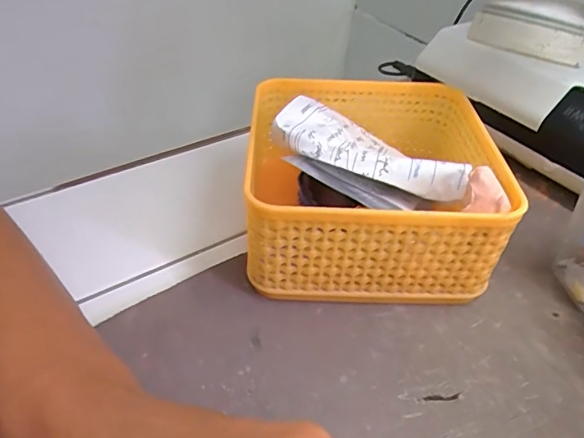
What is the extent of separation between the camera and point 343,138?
0.250m

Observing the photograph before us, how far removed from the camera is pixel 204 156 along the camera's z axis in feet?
1.180

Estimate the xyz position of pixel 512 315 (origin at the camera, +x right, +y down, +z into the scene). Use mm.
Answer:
(116, 51, 244)

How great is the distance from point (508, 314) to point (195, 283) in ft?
0.549

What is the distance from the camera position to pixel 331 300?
0.795 feet

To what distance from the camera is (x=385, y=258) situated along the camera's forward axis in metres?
0.221

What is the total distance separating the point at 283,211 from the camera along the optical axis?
200 mm

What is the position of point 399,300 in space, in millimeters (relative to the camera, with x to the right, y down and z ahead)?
(56, 42, 242)

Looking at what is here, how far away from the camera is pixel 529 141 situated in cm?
31.3

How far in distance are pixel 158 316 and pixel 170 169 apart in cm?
14.5

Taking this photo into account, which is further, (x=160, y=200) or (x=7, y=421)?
(x=160, y=200)

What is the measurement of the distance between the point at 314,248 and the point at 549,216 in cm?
18.0

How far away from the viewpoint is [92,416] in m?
0.144

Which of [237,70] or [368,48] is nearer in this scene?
[237,70]

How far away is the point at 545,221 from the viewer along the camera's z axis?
0.978ft

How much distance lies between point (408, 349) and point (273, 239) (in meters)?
0.086

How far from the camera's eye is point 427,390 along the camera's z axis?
0.686 ft

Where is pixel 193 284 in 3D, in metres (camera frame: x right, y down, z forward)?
(-0.053, 0.036, 0.251)

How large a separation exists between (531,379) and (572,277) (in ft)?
0.218

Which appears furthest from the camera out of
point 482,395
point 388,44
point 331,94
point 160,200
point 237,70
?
point 388,44

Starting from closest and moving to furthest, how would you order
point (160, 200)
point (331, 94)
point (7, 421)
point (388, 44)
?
point (7, 421), point (331, 94), point (160, 200), point (388, 44)

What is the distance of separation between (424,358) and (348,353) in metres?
0.036
